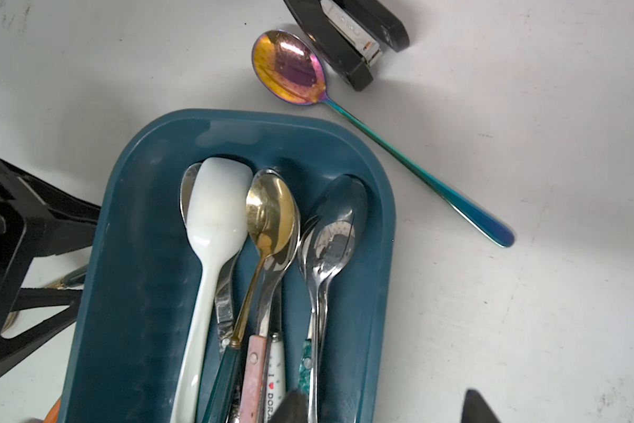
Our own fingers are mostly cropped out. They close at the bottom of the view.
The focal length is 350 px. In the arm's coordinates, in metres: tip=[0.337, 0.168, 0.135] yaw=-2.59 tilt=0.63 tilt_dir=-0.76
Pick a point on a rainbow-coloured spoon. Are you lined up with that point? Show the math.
Rainbow-coloured spoon: pixel (286, 61)
Going straight down, the gripper lands at: (410, 327)
Error right in the image: about -0.080 m
Error up in the image: about 0.160 m
Image right, in the arm's axes = (cos(yaw), sin(yaw)) = (cos(-2.59), sin(-2.59)) = (-0.852, -0.524)
Image up, in the arm's axes = (-sin(yaw), cos(yaw)) = (0.524, -0.852)
Move = error right * image right + error up * image up = -0.080 * (-0.852, -0.524) + 0.160 * (0.524, -0.852) = (0.152, -0.094) m
Goal = tip + move = (0.337, 0.168) + (0.152, -0.094) = (0.489, 0.074) m
Distance to move = sqrt(0.152^2 + (-0.094)^2) = 0.179 m
Lined up (within 0.02 m)? 0.179 >= 0.02, so no
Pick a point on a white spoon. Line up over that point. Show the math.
White spoon: pixel (216, 213)
Going straight down, the gripper lands at: (410, 327)
Error right in the image: about -0.122 m
Error up in the image: about 0.065 m
Image right, in the arm's axes = (cos(yaw), sin(yaw)) = (cos(-2.59), sin(-2.59)) = (-0.852, -0.524)
Image up, in the arm's axes = (-sin(yaw), cos(yaw)) = (0.524, -0.852)
Move = error right * image right + error up * image up = -0.122 * (-0.852, -0.524) + 0.065 * (0.524, -0.852) = (0.138, 0.009) m
Goal = tip + move = (0.337, 0.168) + (0.138, 0.009) = (0.475, 0.177) m
Distance to move = sqrt(0.138^2 + 0.009^2) = 0.138 m
Lined up already (within 0.02 m)? 0.138 >= 0.02, so no
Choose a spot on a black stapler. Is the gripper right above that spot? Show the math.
Black stapler: pixel (342, 18)
Going straight down, the gripper lands at: (410, 327)
Error right in the image: about -0.041 m
Error up in the image: about 0.183 m
Image right, in the arm's axes = (cos(yaw), sin(yaw)) = (cos(-2.59), sin(-2.59)) = (-0.852, -0.524)
Image up, in the arm's axes = (-sin(yaw), cos(yaw)) = (0.524, -0.852)
Move = error right * image right + error up * image up = -0.041 * (-0.852, -0.524) + 0.183 * (0.524, -0.852) = (0.131, -0.134) m
Goal = tip + move = (0.337, 0.168) + (0.131, -0.134) = (0.468, 0.034) m
Distance to move = sqrt(0.131^2 + (-0.134)^2) = 0.187 m
Lined up (within 0.02 m)? 0.187 >= 0.02, so no
